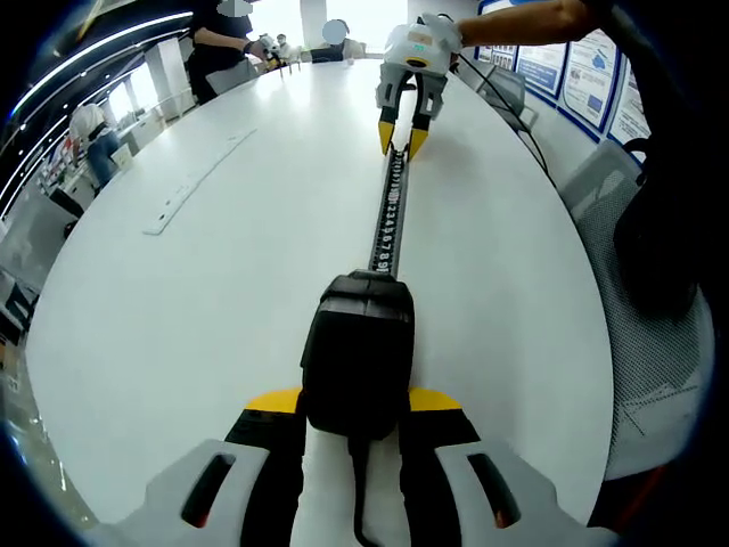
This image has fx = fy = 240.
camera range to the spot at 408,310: 8.6 cm.
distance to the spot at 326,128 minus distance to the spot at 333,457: 25.6 cm.
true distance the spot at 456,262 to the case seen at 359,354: 16.4 cm.
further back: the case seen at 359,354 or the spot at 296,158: The spot at 296,158.
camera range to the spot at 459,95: 58.7 cm.
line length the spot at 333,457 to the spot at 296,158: 35.8 cm.
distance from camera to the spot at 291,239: 22.9 cm.
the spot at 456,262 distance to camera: 21.1 cm.
